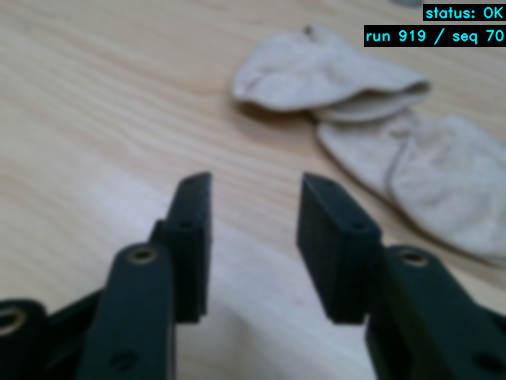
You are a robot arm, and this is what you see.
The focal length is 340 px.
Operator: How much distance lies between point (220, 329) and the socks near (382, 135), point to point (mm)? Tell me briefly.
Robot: Approximately 139 mm.
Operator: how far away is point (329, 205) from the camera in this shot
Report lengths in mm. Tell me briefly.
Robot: About 87 mm.
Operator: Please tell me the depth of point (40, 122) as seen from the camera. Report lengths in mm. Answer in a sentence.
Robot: I'd estimate 169 mm.
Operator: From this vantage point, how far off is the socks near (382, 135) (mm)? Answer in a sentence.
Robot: The depth is 200 mm.
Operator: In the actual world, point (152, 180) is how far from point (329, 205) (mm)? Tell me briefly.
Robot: Around 100 mm, point to point.
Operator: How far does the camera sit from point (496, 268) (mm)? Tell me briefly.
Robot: Estimated at 170 mm.
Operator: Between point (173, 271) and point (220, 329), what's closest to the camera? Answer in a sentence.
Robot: It looks like point (173, 271) is nearer.
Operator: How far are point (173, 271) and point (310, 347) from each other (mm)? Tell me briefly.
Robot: ~83 mm
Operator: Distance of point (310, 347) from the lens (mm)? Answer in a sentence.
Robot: Its depth is about 130 mm.
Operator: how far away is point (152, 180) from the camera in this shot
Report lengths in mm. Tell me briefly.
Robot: Roughly 161 mm.
